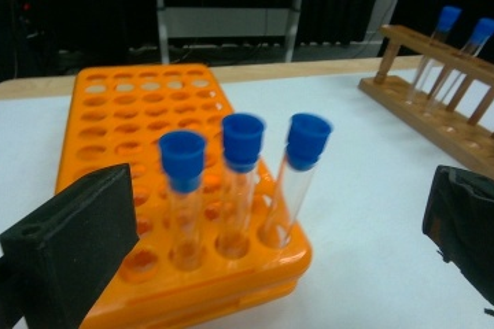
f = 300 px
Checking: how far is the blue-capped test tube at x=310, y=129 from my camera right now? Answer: Approx. 0.117 m
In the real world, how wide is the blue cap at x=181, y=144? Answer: Approx. 0.014 m
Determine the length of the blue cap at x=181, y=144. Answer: Approx. 0.022 m
